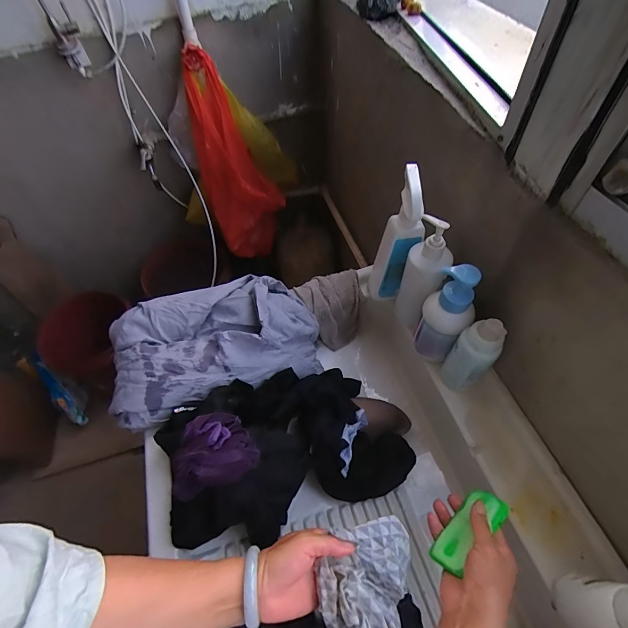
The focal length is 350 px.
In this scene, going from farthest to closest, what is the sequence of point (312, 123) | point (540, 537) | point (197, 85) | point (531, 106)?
point (312, 123) > point (197, 85) > point (540, 537) > point (531, 106)

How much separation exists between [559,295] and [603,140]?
0.555 feet

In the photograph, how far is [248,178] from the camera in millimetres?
1191

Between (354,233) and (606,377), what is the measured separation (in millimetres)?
811

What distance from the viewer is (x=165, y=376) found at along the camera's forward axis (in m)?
0.556

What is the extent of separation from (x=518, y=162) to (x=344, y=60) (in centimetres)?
73.8

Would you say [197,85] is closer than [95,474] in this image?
Yes

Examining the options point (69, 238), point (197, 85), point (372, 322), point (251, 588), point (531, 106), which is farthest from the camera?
point (69, 238)

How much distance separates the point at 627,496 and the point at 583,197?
0.343m

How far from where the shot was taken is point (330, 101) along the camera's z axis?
1.096m

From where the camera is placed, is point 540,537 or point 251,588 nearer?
point 251,588

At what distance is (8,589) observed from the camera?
0.279 m

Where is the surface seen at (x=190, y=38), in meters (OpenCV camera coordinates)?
(-0.316, -0.704, 0.907)

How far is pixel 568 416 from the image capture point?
1.535 ft

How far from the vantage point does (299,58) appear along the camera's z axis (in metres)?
1.035

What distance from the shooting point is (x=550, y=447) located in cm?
50.6

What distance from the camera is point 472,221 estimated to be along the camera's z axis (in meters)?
0.550

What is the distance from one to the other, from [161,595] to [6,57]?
4.147 feet

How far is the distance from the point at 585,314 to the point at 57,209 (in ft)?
5.025

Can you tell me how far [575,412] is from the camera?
18.02 inches

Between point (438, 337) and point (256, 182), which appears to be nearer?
point (438, 337)

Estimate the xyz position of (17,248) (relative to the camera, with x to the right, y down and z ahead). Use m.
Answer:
(-1.063, -0.234, 1.274)

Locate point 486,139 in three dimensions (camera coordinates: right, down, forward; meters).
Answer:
(0.237, -0.240, 0.486)
